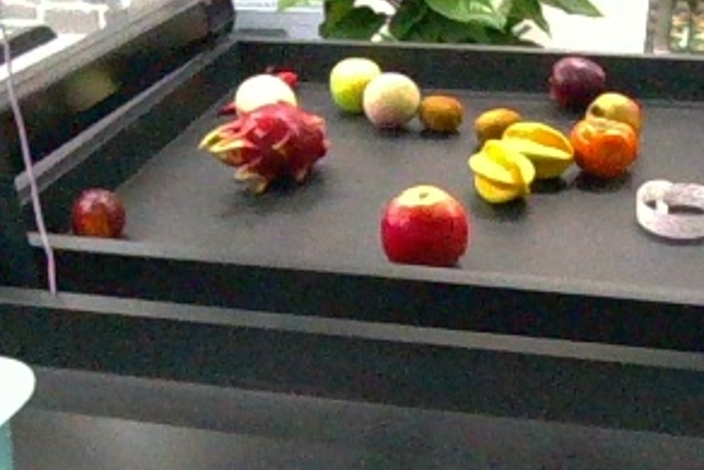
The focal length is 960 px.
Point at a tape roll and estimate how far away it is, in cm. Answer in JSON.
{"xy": [678, 213], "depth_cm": 114.1}
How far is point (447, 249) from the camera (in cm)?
102.1
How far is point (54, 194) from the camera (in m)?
1.098
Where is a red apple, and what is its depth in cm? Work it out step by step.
Location: (423, 220)
Endpoints: (382, 226), (466, 226)
Span in pixels = 466 - 382 = 84 px
Real span ≈ 9.0 cm
Depth = focal length × real span / span in pixels = 960 × 9.0 / 84 = 102.9 cm
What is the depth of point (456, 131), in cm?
140.0
